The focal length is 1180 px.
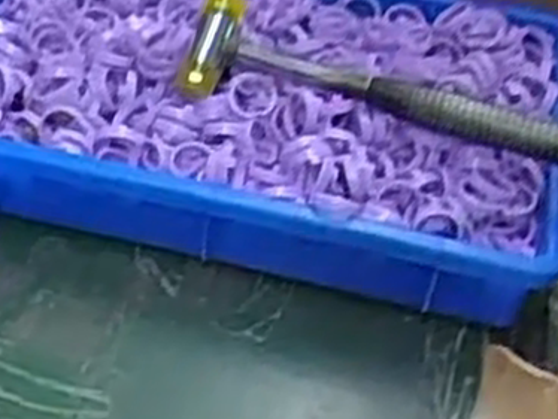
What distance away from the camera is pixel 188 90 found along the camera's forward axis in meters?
0.67

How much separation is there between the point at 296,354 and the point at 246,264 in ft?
0.20

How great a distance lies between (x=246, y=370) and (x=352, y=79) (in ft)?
0.58

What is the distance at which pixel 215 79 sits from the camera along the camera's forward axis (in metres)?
0.67

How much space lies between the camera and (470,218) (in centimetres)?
64.0

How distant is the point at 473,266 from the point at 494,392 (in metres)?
0.07

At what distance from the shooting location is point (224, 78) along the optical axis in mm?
672

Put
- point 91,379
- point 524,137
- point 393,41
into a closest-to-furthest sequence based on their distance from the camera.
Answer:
point 91,379 < point 524,137 < point 393,41

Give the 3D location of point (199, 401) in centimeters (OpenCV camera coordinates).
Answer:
(-4.0, 9.7, 59.2)

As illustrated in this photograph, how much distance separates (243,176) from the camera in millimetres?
634

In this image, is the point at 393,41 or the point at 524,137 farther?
the point at 393,41

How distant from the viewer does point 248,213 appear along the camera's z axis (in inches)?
24.70

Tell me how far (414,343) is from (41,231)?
0.714 ft

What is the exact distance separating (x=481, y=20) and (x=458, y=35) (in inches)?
0.79

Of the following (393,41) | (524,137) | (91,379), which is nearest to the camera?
(91,379)

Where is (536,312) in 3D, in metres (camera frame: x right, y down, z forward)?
(0.142, 0.057, 0.667)

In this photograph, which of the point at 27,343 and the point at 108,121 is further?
the point at 108,121

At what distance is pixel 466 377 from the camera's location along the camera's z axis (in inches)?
24.87

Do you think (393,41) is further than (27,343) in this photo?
Yes

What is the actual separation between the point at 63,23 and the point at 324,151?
0.19m

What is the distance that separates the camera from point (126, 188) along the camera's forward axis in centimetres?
62.8

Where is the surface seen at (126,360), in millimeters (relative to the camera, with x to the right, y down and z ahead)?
(-79, 78, 604)

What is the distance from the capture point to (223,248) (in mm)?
649
